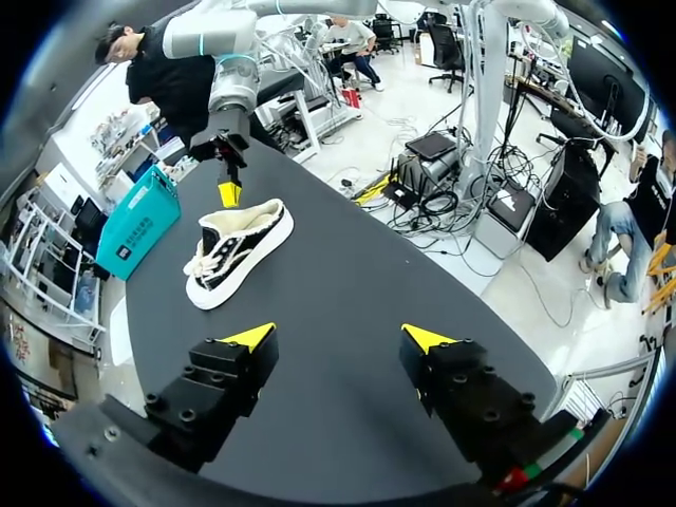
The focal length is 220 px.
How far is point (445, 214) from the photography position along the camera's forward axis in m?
1.093

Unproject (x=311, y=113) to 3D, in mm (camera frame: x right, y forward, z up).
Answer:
(-238, 1590, 1110)

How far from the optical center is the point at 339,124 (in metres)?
1.827

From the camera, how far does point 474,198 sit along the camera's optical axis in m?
1.035

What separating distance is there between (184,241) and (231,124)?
1.188 feet

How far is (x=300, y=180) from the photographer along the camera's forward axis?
49.4 centimetres

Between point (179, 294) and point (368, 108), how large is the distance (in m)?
2.415

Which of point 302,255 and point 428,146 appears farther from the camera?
point 428,146

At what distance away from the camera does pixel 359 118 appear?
1.967m

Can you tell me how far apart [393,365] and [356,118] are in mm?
2243

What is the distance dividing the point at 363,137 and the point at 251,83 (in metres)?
1.648

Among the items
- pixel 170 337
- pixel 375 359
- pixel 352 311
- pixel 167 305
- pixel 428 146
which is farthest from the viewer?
pixel 428 146

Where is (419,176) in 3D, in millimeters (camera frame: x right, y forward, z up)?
(426, 1098, 382)

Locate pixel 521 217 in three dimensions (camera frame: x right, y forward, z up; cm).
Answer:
(79.7, 73.7, 13.8)

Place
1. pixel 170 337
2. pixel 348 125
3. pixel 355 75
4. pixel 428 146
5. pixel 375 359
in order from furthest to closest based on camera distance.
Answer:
pixel 355 75, pixel 348 125, pixel 428 146, pixel 170 337, pixel 375 359

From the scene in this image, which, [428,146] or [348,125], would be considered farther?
[348,125]

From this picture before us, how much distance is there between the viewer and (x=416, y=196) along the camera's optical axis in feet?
3.930

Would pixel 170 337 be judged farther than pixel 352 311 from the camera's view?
Yes

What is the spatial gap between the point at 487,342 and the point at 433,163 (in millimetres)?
996

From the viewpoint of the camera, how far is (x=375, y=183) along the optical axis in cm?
144.3

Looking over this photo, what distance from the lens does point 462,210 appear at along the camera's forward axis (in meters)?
1.068

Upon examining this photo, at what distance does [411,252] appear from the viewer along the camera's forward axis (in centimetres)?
34.9

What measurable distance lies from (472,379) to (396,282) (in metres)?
0.273
